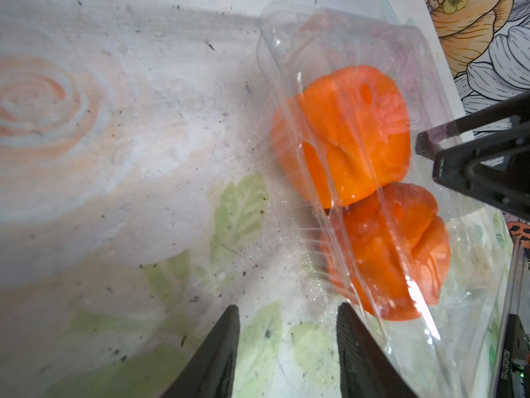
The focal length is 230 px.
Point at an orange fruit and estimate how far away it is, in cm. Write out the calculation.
Location: (352, 107)
Opposite edges: (316, 80), (372, 193)
Size in pixels = √((372 − 316)² + (193 − 80)²) = 126 px
True size ≈ 6.3 cm
Distance from the camera = focal length × true size / size in pixels = 230 × 6.3 / 126 = 11.5 cm
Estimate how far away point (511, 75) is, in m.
0.419
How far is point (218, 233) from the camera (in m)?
0.117
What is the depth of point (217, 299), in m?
0.111
